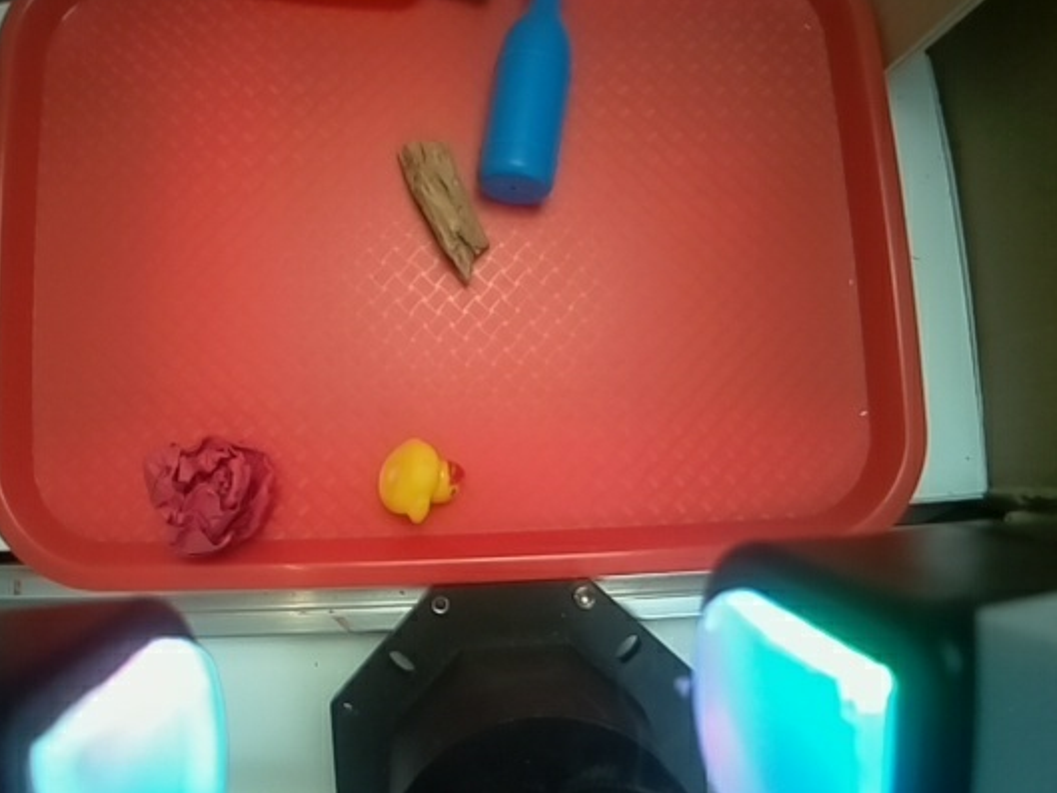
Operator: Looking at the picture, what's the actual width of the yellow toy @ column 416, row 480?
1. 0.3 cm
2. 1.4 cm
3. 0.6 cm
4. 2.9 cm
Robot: 4
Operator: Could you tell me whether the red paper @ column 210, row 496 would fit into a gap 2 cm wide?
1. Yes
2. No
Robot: 2
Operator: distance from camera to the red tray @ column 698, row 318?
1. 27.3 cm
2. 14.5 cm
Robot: 1
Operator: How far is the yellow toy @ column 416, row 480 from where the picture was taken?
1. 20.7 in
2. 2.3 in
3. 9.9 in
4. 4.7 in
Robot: 3
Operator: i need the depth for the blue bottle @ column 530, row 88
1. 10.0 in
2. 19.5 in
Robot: 1
